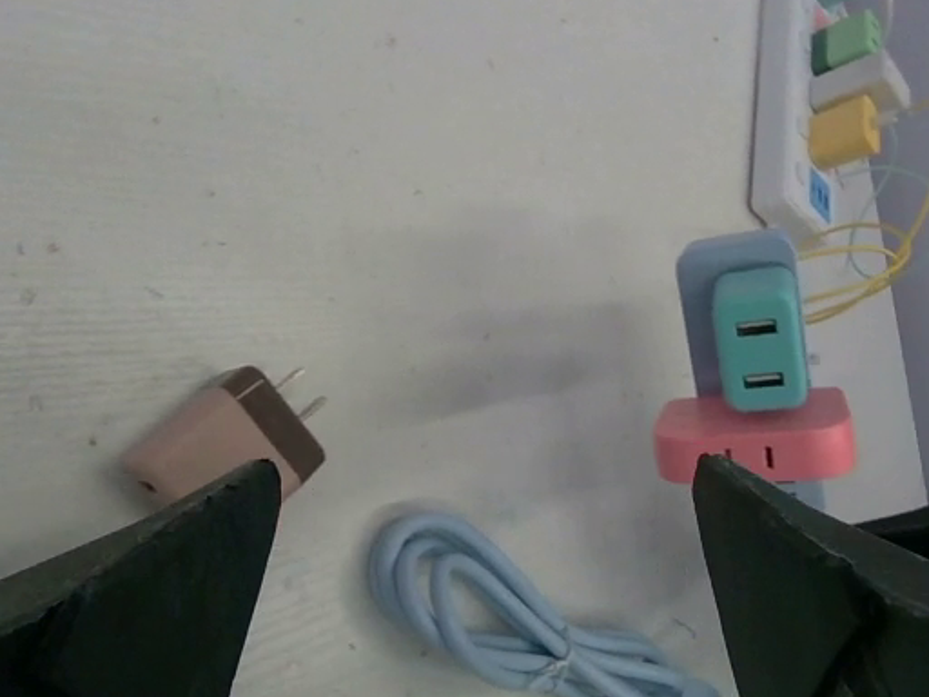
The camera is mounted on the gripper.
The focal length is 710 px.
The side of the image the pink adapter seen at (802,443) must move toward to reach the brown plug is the left.
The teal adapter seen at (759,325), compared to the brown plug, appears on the right side in the image.
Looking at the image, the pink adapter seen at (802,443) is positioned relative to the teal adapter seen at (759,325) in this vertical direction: down.
